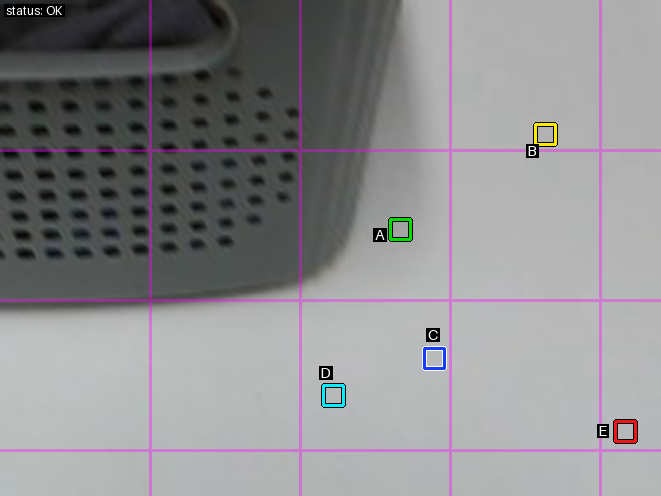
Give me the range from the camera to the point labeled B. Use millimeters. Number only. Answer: 547
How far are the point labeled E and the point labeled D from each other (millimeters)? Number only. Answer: 106
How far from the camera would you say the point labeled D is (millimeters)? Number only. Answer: 438
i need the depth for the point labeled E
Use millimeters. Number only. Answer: 441
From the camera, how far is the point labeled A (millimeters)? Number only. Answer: 499
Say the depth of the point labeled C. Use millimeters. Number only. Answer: 455
